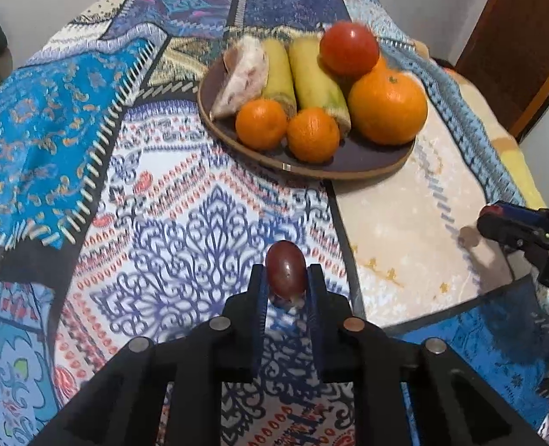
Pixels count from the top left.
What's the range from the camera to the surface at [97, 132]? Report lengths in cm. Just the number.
17.4
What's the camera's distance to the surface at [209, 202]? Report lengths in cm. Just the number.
16.6
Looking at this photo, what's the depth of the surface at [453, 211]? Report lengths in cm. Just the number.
19.1
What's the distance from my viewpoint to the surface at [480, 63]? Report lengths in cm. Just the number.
129.0
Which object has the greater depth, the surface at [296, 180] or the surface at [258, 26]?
surface at [258, 26]
